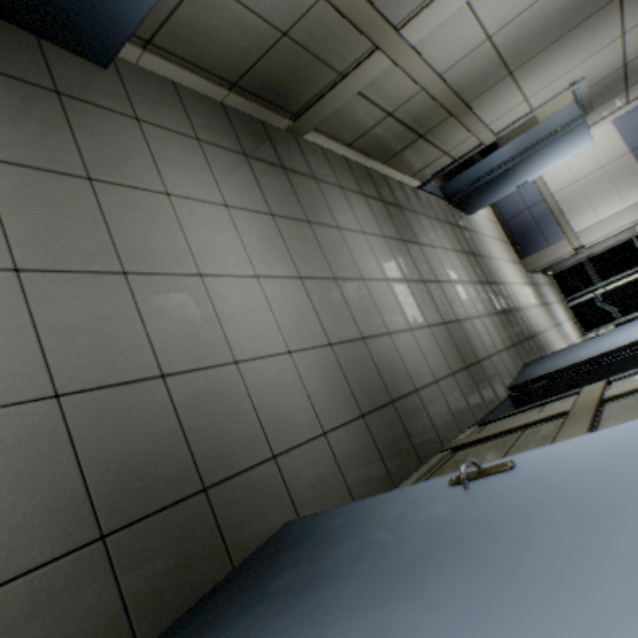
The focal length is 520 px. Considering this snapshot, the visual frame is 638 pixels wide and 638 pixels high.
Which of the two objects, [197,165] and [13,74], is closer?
[13,74]

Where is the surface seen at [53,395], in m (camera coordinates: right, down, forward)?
(-0.93, 0.27, 1.68)

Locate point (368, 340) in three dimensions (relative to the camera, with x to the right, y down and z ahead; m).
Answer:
(0.34, 0.17, 3.93)

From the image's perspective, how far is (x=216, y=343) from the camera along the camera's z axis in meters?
2.51

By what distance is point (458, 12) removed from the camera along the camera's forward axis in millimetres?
4176

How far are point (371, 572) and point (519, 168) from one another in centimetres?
803

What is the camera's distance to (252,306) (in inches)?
114

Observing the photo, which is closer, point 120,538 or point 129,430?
point 120,538

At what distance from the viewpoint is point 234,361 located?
2560 millimetres

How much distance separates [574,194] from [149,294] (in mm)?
11196

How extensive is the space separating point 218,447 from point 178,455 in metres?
0.24

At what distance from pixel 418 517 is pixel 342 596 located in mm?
419

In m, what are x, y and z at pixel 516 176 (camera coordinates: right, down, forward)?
(2.99, -2.21, 8.55)

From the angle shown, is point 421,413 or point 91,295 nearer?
point 91,295

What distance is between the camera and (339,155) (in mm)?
5399

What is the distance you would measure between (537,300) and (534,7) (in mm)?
7586

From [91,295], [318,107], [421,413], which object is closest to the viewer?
[91,295]

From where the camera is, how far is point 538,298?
11634 millimetres

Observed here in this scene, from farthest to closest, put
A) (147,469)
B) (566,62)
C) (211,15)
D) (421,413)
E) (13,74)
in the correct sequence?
(566,62), (421,413), (211,15), (13,74), (147,469)

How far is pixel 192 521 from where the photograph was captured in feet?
6.32

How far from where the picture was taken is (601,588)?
36.4 inches

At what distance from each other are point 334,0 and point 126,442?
9.91ft

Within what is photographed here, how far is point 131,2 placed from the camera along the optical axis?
2.46 metres
